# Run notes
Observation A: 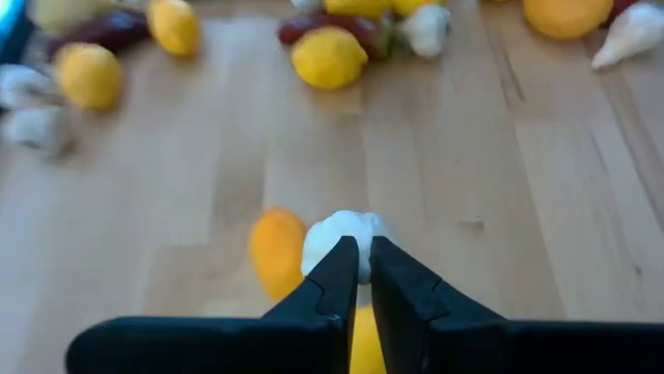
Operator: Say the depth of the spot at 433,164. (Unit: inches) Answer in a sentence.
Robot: In camera coordinates, the spot at 433,164 has a depth of 12.0 inches.
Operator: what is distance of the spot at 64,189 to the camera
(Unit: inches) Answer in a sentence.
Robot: From where the picture was taken, the spot at 64,189 is about 12.5 inches away.
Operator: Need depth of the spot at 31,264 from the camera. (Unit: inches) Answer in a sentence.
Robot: The distance from the camera to the spot at 31,264 is 11.5 inches.
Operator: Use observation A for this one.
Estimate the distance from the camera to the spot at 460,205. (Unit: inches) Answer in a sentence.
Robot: Seen from the camera, the spot at 460,205 lies at a depth of 11.4 inches.
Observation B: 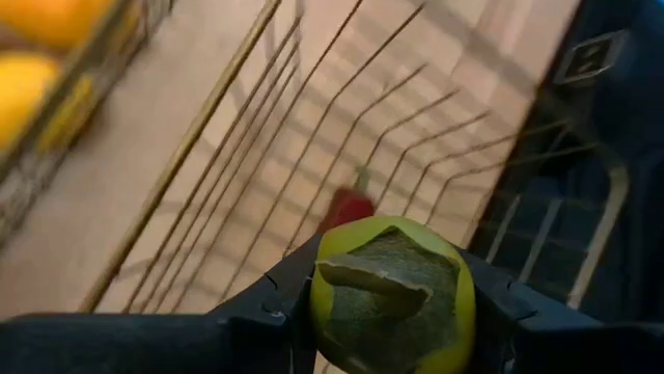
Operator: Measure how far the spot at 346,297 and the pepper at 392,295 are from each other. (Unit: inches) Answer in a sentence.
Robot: The segment joining the spot at 346,297 and the pepper at 392,295 has a length of 0.4 inches.
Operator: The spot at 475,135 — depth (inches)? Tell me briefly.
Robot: The spot at 475,135 sits 12.4 inches from the camera.
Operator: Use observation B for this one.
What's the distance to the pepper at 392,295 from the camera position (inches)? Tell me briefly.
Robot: The depth of the pepper at 392,295 is 2.6 inches.
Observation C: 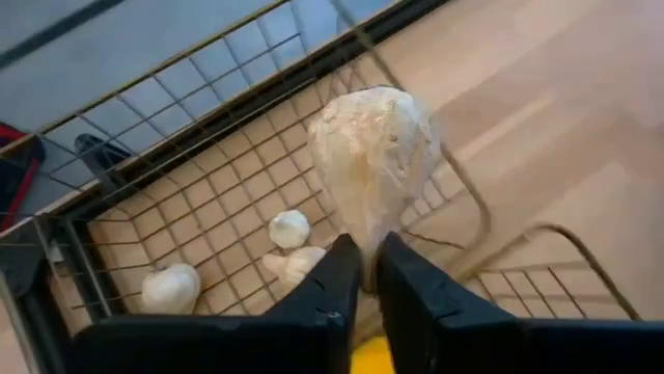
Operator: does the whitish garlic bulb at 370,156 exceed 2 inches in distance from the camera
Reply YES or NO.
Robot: YES.
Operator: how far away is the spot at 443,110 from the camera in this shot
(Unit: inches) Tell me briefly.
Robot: The spot at 443,110 is at a depth of 13.9 inches.
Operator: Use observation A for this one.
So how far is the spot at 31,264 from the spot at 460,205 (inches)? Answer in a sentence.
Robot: The distance separating the spot at 31,264 and the spot at 460,205 is roughly 14.9 inches.
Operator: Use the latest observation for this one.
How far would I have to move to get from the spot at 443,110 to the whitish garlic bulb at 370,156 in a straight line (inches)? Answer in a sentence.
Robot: Between the spot at 443,110 and the whitish garlic bulb at 370,156, the distance is 11.3 inches.
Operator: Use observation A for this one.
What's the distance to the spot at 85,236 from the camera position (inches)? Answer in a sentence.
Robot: The photo places the spot at 85,236 at a depth of 11.7 inches.
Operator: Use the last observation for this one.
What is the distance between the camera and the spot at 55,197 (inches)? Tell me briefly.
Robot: The depth of the spot at 55,197 is 13.7 inches.
